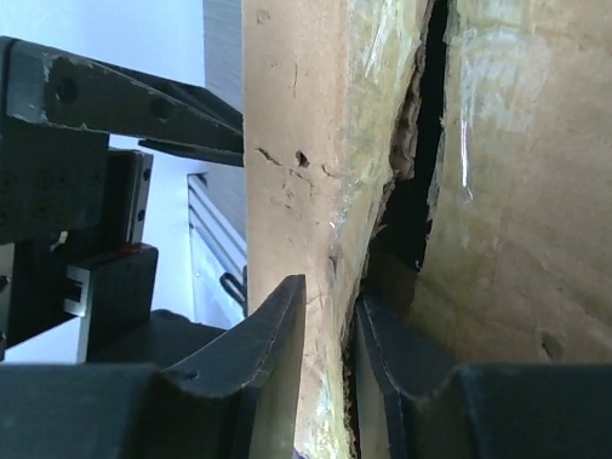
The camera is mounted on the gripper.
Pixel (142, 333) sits 0.229 metres from the camera.
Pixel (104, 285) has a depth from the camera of 0.201 metres.
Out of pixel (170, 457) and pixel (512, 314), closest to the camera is pixel (170, 457).
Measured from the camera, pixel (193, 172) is 0.647 metres away.
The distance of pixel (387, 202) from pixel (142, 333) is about 0.162 metres.
